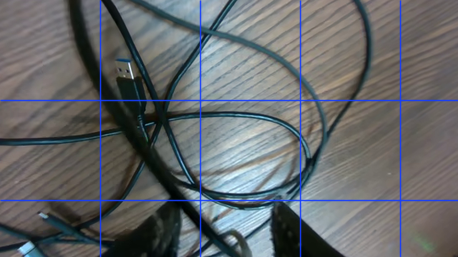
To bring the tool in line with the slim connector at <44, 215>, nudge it left.
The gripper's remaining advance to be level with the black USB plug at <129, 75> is 91 mm.
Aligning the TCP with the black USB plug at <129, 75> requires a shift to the left.
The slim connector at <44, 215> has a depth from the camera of 197 mm.
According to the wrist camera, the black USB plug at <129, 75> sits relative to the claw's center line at 35 mm up.
